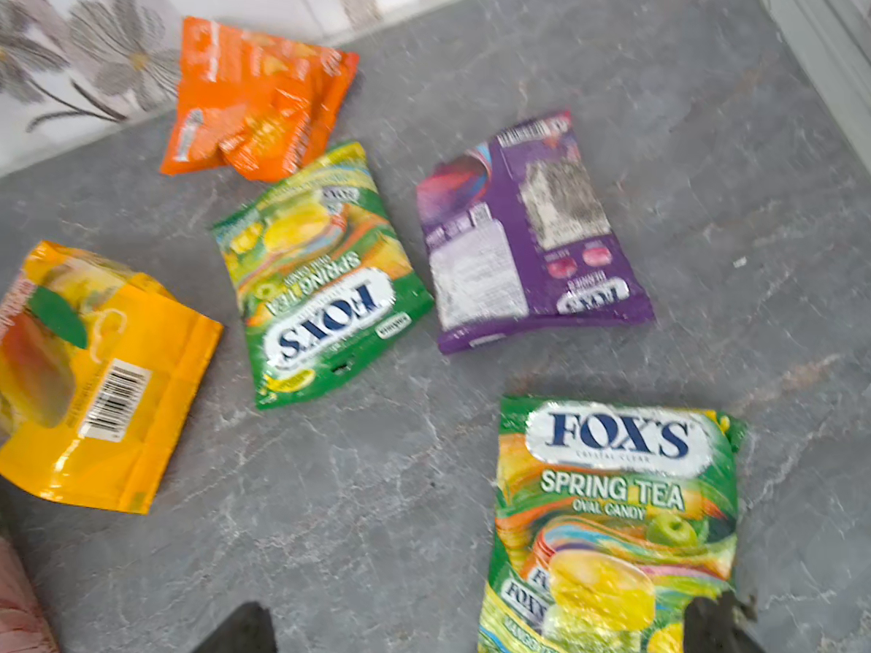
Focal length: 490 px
**Question:** the green packet at x=330, y=291 broader than 300 mm
**Answer:** no

**Question:** Does the orange packet at x=261, y=90 fit in 300 mm of space side to side?
**Answer:** yes

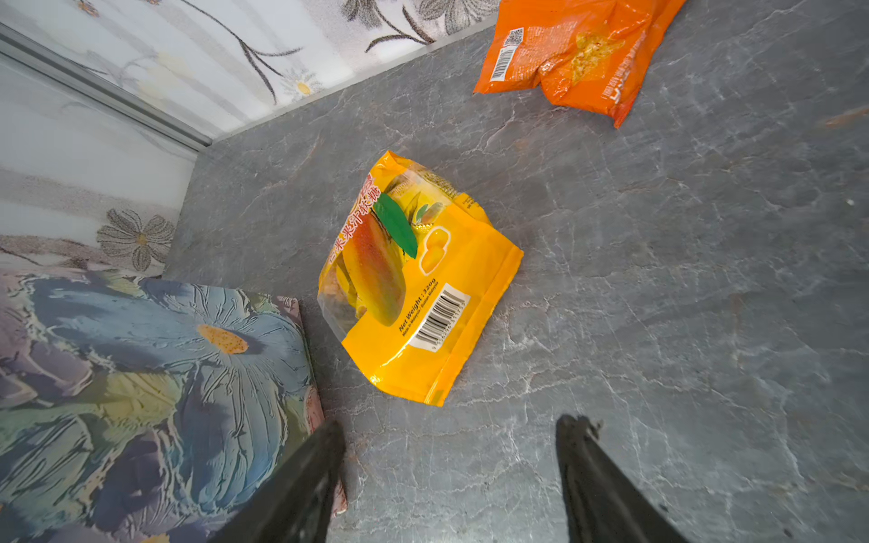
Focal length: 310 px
**Question:** the yellow mango packet at x=421, y=266 broader than 100 mm
**Answer:** yes

